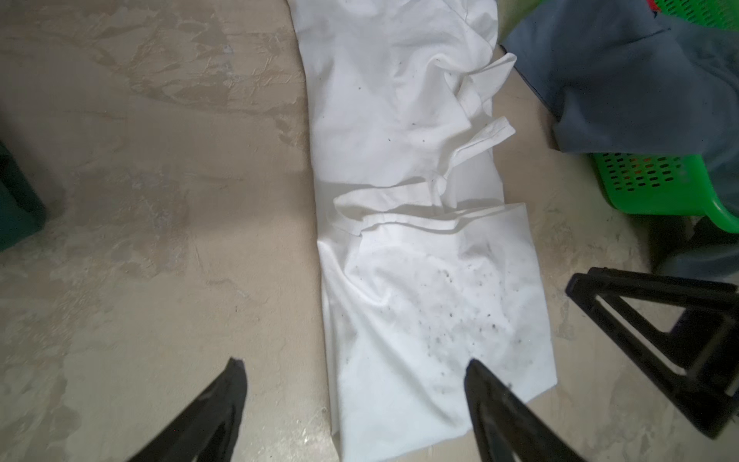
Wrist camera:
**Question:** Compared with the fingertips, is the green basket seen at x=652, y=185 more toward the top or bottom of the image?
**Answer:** top

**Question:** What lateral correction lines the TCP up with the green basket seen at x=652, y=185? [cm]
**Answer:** 34.2 centimeters to the right

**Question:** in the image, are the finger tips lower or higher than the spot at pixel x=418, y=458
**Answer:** higher

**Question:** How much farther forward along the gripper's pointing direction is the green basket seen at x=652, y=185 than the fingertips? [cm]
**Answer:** 21.5 centimeters

